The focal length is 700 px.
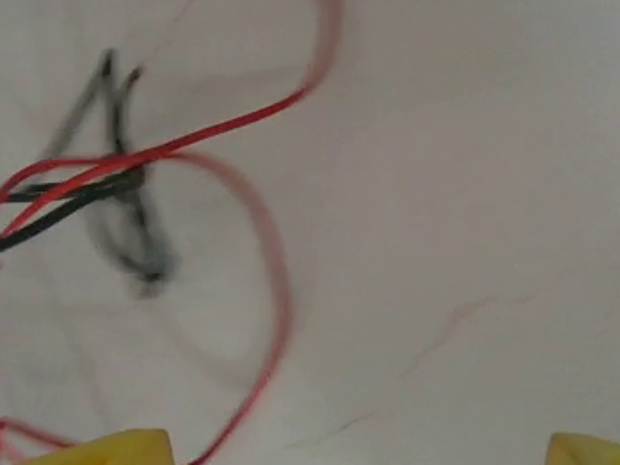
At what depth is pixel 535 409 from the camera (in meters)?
0.223

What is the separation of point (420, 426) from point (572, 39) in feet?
0.458

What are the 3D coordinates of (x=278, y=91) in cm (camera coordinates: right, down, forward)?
(-1.2, -5.4, 26.6)

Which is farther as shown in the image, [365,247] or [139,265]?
[139,265]

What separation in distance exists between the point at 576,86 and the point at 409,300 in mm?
91

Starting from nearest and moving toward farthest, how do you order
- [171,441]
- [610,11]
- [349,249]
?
1. [610,11]
2. [349,249]
3. [171,441]

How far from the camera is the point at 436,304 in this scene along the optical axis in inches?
9.37

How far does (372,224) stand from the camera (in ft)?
0.815

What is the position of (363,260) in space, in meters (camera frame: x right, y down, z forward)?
(0.019, 0.010, 0.249)

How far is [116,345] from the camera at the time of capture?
28.9 cm

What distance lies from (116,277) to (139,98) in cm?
7.4

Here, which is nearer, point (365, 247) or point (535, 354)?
point (535, 354)

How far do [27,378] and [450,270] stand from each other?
18.9 centimetres

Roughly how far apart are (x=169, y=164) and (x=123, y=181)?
23 mm

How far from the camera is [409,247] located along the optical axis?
0.243 m

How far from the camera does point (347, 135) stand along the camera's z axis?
25.4 centimetres

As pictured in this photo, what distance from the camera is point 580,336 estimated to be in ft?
0.718

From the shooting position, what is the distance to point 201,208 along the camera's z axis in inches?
10.87

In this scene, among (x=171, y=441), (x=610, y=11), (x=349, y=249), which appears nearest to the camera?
(x=610, y=11)

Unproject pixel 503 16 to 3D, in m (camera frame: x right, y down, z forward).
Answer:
(0.066, -0.074, 0.233)

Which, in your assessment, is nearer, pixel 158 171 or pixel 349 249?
pixel 349 249

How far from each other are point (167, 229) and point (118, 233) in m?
0.024

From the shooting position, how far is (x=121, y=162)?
29.1 cm
